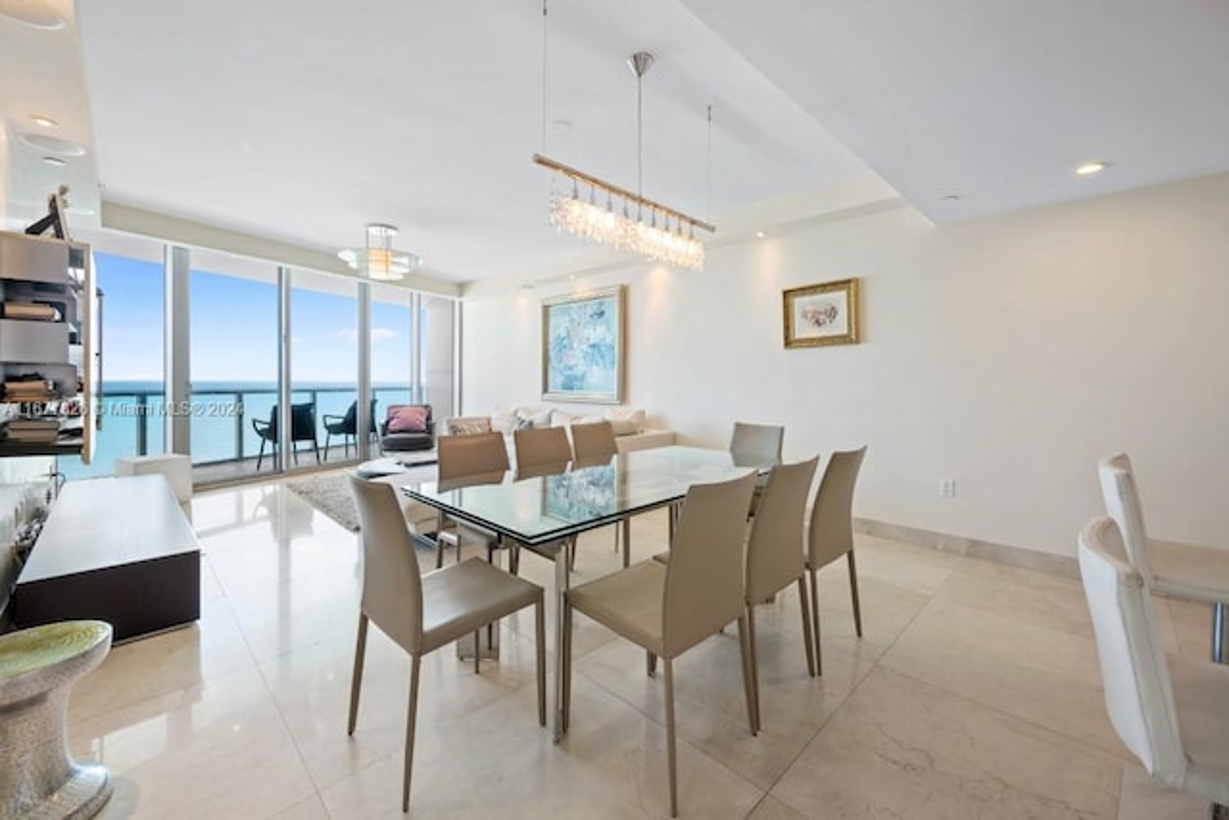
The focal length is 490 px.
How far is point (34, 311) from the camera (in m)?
1.940
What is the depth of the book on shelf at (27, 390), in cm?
194.0
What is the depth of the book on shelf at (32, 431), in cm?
190.8
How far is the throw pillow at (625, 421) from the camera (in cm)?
512.1
